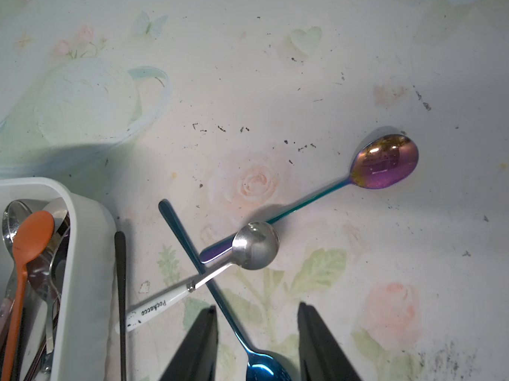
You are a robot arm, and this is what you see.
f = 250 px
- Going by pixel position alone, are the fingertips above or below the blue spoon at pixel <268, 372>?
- Above.
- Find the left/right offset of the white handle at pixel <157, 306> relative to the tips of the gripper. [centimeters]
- 8.9cm left.
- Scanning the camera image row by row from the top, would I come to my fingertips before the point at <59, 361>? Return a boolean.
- True.
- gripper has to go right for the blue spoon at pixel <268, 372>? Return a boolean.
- True
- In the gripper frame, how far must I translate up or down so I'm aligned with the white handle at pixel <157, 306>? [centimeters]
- 12.5cm down.
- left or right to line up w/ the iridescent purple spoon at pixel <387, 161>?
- Right.
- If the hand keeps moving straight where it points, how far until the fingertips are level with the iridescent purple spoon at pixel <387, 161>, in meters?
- 0.136m.
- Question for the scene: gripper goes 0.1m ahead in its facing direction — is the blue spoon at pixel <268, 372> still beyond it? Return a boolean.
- False
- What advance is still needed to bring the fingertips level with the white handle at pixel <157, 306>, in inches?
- 3.8in.
